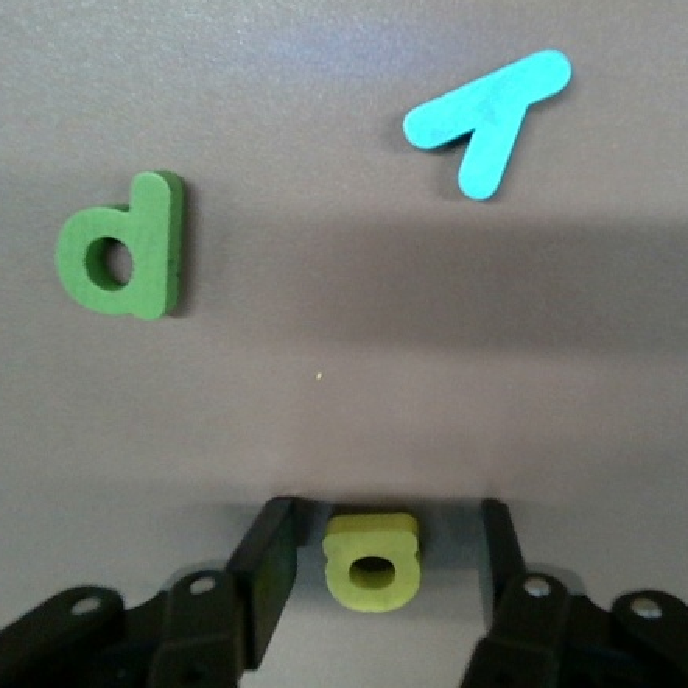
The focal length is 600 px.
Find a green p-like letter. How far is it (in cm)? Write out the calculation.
Location: (125, 246)
Opposite edges: (58, 239), (183, 247)
Size in pixels = √((183 - 58)² + (247 - 239)²) = 125 px
Actual size ≈ 2.6 cm
Depth = focal length × actual size / size in pixels = 600 × 2.6 / 125 = 12.5 cm
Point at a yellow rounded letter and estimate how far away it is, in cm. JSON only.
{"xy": [372, 561], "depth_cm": 15.8}
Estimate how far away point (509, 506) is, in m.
0.155
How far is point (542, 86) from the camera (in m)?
0.121
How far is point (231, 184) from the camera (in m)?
0.132
